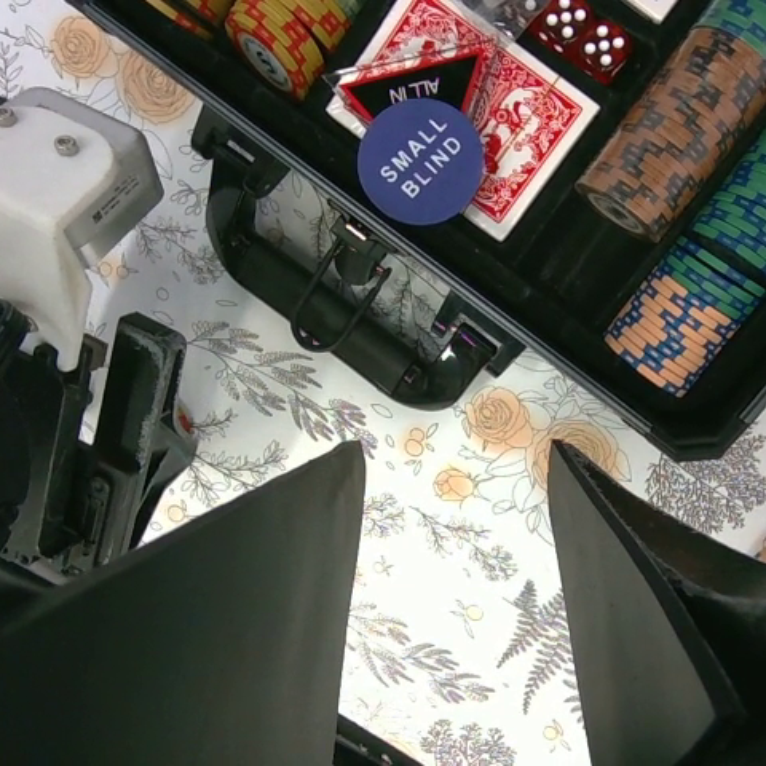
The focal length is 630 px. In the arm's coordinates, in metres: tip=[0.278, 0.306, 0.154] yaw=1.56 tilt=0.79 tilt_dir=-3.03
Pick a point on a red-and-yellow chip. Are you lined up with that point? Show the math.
Red-and-yellow chip: pixel (272, 40)
Going straight down, the gripper lands at: (493, 392)
Error right in the image ~ -0.080 m
Error up in the image ~ 0.139 m
Image right, in the arm's axes = (cos(yaw), sin(yaw)) = (cos(1.56), sin(1.56)) = (0.011, 1.000)
Image up, in the arm's axes = (-sin(yaw), cos(yaw)) = (-1.000, 0.011)
Move = error right * image right + error up * image up = -0.080 * (0.011, 1.000) + 0.139 * (-1.000, 0.011) = (-0.140, -0.078) m
Target = tip + move = (0.278, 0.306) + (-0.140, -0.078) = (0.138, 0.228) m
Length of the move = sqrt((-0.140)**2 + (-0.078)**2) = 0.160 m
Lined up (within 0.02 m)? 0.160 >= 0.02, so no
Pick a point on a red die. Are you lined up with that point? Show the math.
Red die: pixel (602, 48)
Going straight down, the gripper lands at: (493, 392)
Error right in the image ~ 0.046 m
Error up in the image ~ 0.137 m
Image right, in the arm's axes = (cos(yaw), sin(yaw)) = (cos(1.56), sin(1.56)) = (0.011, 1.000)
Image up, in the arm's axes = (-sin(yaw), cos(yaw)) = (-1.000, 0.011)
Move = error right * image right + error up * image up = 0.046 * (0.011, 1.000) + 0.137 * (-1.000, 0.011) = (-0.136, 0.048) m
Target = tip + move = (0.278, 0.306) + (-0.136, 0.048) = (0.142, 0.354) m
Length of the move = sqrt((-0.136)**2 + 0.048**2) = 0.144 m
Lined up (within 0.02 m)? 0.144 >= 0.02, so no
